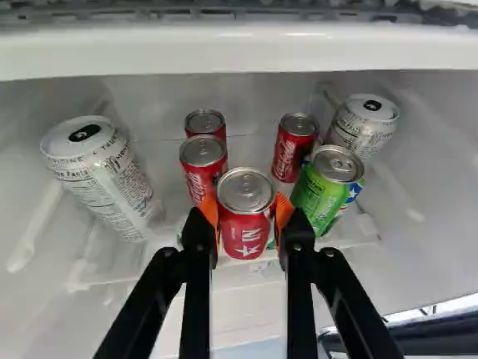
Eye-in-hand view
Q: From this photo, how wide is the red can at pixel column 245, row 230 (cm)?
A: 4.3 cm.
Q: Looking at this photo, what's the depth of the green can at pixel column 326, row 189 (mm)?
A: 197 mm.
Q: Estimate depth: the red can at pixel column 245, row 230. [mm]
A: 157 mm.
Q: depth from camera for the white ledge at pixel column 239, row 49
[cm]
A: 7.7 cm.
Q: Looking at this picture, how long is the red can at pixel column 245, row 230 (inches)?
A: 3.2 in.
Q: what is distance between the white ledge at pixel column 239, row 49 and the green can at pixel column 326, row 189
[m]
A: 0.159 m.
